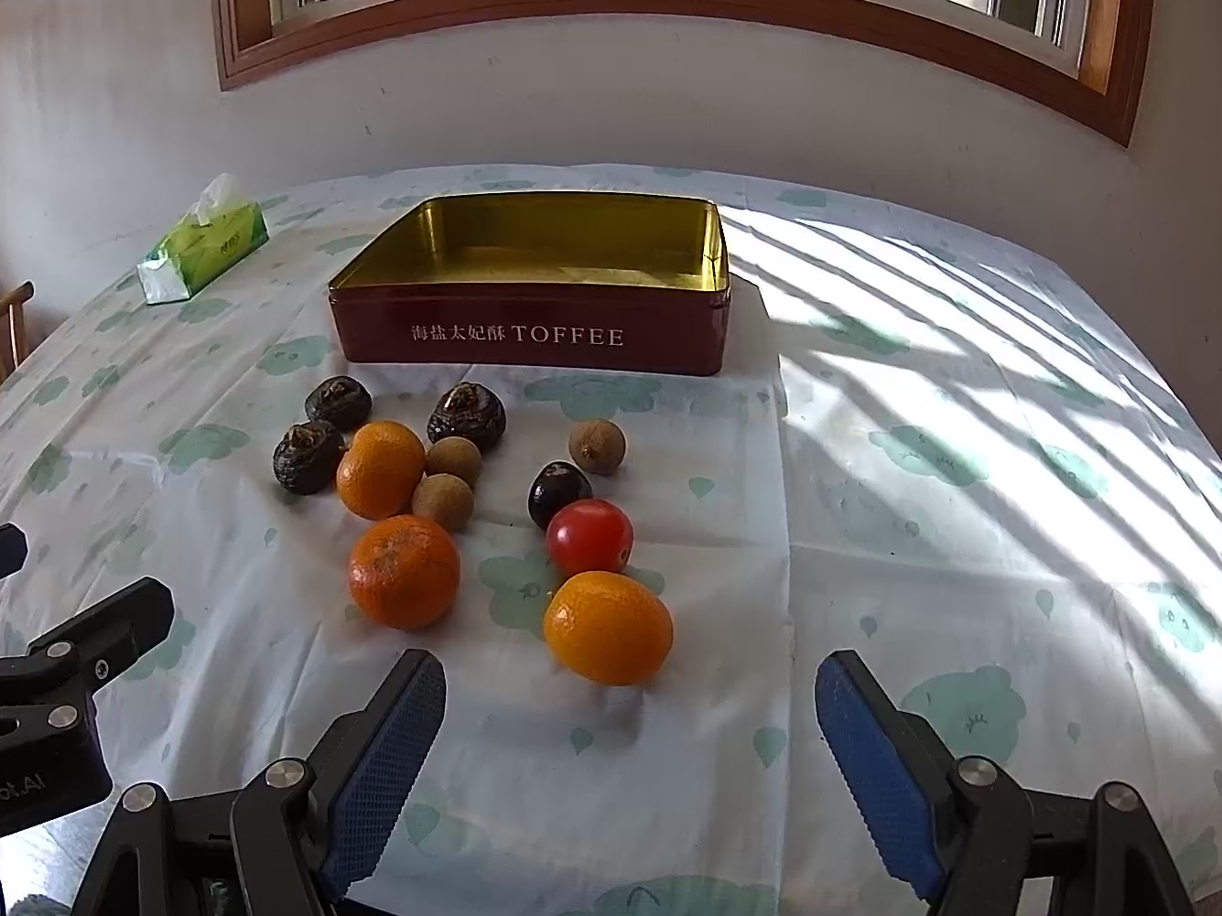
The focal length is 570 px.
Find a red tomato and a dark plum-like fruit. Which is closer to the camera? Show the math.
Red tomato: pixel (589, 534), depth: about 19.6 cm
Dark plum-like fruit: pixel (558, 485), depth: about 21.8 cm
Compare the depths: 19.6 < 21.8
Closer: red tomato
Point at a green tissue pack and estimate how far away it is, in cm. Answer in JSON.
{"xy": [222, 229], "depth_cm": 42.2}
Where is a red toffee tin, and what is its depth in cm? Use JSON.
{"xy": [548, 287], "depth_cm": 27.3}
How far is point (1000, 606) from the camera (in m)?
0.205
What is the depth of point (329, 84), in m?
0.643
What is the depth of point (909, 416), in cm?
28.9
